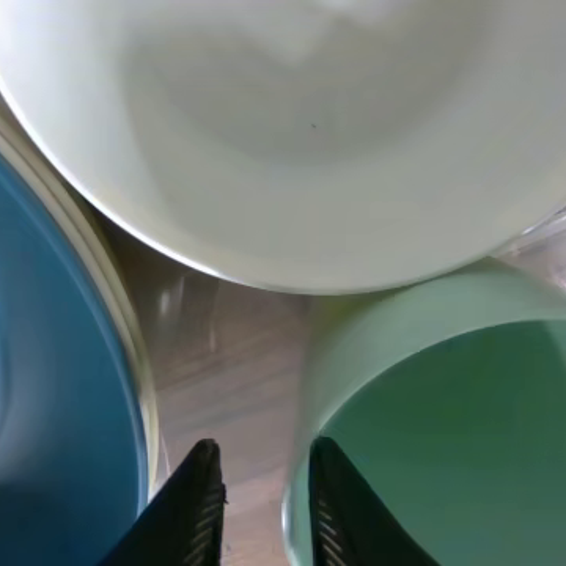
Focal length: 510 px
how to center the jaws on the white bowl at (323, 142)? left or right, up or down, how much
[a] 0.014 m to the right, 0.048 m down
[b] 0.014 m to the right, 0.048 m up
b
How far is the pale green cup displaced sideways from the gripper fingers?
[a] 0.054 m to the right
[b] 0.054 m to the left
a
